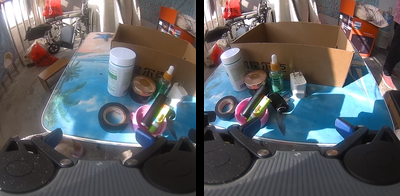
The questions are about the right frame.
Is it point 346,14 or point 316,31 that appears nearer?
point 316,31

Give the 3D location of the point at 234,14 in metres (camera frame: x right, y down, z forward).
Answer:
(-0.814, -1.004, 0.966)

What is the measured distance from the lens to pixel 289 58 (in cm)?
26.2

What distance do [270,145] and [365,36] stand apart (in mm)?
1607

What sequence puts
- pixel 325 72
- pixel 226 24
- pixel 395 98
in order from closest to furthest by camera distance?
pixel 325 72 < pixel 395 98 < pixel 226 24

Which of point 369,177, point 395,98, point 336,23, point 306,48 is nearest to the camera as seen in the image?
point 369,177

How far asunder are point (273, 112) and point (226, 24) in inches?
61.01

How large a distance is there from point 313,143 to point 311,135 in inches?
0.68

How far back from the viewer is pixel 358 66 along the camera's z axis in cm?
39.4

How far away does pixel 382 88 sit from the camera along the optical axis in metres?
1.028

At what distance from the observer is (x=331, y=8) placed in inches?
59.63

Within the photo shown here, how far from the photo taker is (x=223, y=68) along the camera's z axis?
0.360 m

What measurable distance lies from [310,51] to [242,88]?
0.200 metres

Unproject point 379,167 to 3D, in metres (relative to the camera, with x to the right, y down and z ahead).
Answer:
(0.038, 0.035, 0.040)

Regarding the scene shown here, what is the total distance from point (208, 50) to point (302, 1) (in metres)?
1.377

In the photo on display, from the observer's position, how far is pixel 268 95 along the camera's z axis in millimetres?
269

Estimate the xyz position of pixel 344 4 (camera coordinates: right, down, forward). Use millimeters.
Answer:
(594, -1248, 1121)

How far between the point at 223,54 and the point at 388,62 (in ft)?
4.807

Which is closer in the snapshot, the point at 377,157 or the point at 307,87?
the point at 377,157

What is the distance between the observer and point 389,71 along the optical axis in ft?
3.518

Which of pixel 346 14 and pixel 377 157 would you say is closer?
pixel 377 157

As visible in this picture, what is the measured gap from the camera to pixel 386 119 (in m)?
0.247

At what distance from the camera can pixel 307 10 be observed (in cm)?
113.5
